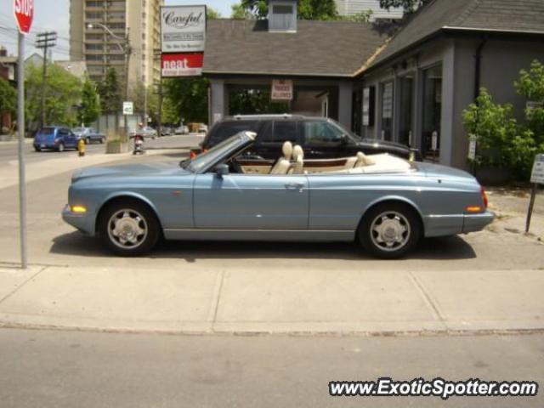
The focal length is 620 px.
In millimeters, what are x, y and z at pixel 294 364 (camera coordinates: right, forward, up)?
(160, 4426, -1135)

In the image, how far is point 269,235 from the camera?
7.23m

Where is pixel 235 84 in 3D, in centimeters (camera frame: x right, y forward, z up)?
(-147, 2534, 484)

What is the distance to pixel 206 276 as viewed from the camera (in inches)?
253

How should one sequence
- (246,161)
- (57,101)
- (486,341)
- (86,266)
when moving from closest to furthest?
(486,341) < (86,266) < (246,161) < (57,101)

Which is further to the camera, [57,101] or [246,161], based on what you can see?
[57,101]

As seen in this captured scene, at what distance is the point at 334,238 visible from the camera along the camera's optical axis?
727cm

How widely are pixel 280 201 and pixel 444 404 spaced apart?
3673 mm

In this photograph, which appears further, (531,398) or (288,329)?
(288,329)

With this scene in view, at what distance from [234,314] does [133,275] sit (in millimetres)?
1508

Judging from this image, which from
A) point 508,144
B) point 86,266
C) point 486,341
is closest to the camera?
point 486,341

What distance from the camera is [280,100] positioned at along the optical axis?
24312 mm

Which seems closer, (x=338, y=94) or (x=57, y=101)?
(x=338, y=94)

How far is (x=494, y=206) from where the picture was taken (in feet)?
37.7

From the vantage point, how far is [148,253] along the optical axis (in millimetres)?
7422

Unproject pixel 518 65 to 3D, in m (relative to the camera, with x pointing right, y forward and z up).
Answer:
(5.78, 14.62, 3.23)

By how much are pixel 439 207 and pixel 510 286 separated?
1325 millimetres

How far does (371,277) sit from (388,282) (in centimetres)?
22

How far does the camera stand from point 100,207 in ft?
23.7

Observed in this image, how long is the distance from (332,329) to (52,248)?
422 cm

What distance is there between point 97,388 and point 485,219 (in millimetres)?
4998

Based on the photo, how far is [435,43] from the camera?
15461 millimetres

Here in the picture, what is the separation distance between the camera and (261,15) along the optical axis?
42062 mm
